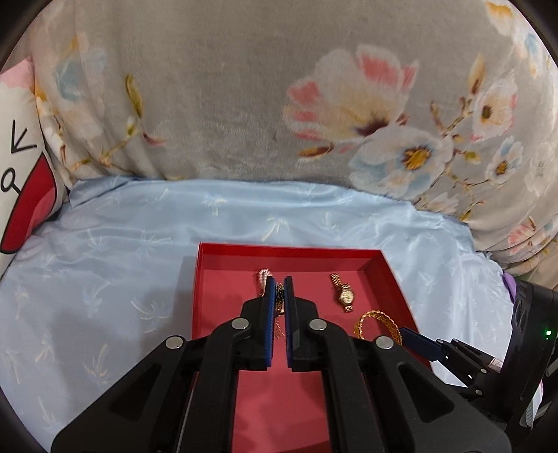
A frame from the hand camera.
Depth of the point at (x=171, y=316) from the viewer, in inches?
8

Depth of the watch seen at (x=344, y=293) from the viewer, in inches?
10

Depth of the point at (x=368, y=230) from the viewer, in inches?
13

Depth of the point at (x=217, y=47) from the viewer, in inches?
7

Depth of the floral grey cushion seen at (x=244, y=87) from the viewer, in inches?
9

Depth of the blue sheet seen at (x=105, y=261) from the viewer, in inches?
8

